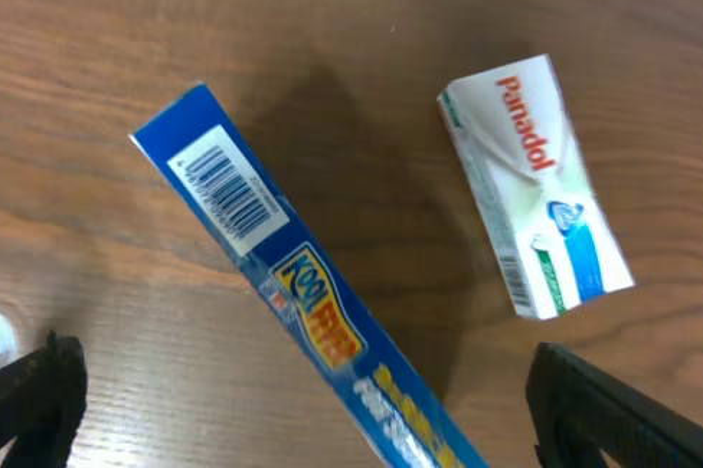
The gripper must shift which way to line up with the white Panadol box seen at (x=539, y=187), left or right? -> right
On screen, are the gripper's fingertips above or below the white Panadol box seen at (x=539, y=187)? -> Below
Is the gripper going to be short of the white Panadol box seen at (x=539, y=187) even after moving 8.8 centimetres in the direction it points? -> Yes
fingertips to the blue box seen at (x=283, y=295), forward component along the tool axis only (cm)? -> 3.6
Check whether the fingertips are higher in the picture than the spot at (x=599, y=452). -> Yes
